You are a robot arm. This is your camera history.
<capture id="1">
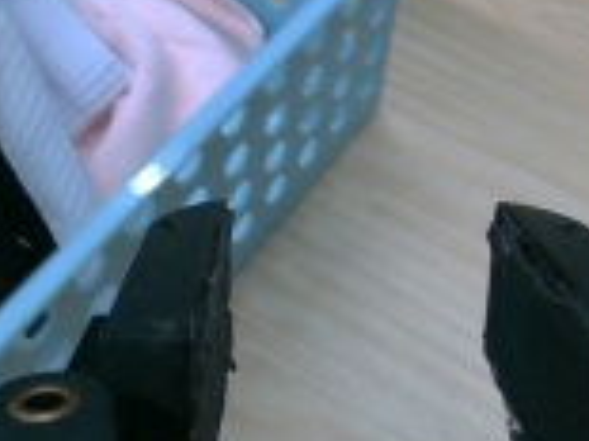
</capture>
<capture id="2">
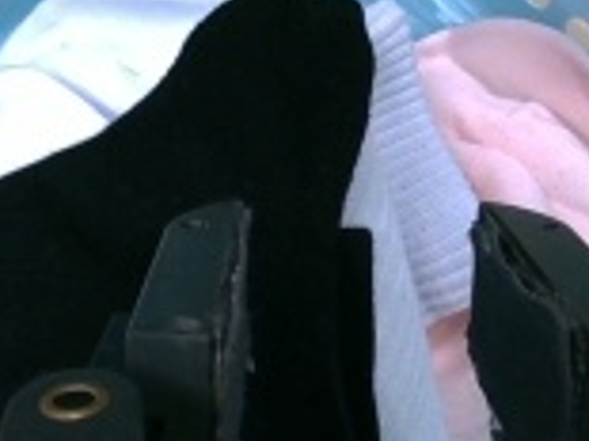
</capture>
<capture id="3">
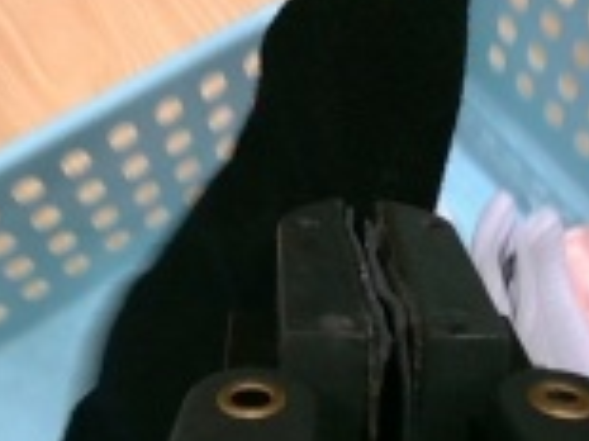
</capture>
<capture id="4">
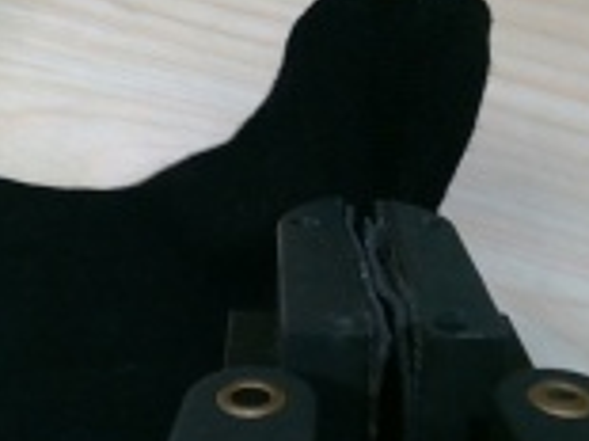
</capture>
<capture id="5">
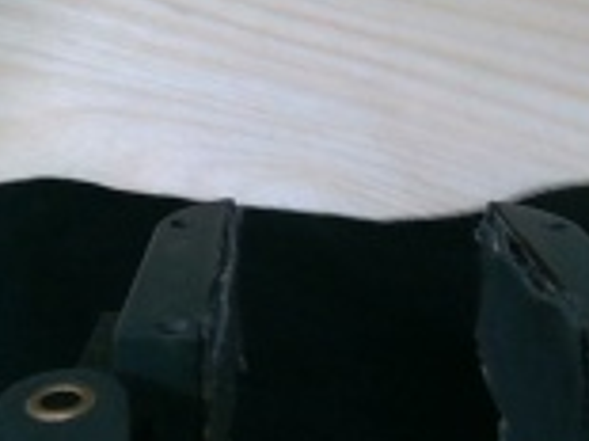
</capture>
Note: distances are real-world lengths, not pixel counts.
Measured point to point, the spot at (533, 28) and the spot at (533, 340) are 13.1 centimeters apart.
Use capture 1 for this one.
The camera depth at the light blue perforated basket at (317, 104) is 21.4 centimeters.
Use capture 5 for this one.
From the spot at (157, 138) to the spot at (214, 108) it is 1.5 centimeters.
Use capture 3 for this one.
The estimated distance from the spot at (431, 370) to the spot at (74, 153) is 17.0 centimeters.
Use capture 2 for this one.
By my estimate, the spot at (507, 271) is 9.1 centimeters from the camera.
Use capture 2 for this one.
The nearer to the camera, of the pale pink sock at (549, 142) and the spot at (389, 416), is the spot at (389, 416).
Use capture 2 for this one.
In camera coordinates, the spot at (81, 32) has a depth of 20.7 centimeters.
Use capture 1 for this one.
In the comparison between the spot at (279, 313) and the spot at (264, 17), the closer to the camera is the spot at (279, 313).
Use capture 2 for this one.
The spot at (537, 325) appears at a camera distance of 8.3 centimeters.
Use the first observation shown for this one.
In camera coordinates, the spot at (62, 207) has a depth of 20.9 centimeters.
